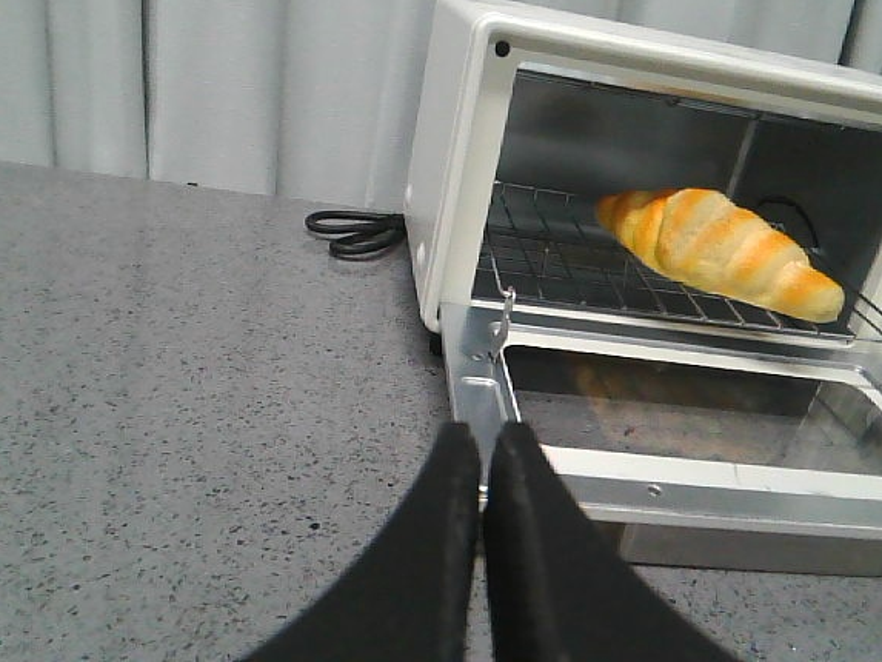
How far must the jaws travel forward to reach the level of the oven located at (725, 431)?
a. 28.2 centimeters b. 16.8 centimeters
a
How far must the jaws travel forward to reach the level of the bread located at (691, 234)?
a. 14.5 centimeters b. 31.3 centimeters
b
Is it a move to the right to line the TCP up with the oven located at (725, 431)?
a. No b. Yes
b
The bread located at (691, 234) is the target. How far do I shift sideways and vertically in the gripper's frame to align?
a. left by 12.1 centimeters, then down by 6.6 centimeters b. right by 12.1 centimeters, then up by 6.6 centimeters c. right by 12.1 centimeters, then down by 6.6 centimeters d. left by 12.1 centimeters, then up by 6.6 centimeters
c
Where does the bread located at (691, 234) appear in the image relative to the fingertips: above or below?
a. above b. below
a
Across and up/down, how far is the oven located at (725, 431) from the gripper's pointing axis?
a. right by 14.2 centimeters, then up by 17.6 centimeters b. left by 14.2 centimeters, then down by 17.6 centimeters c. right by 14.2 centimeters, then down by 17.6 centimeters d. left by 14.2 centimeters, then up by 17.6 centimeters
c
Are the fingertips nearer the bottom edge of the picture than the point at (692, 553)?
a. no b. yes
a
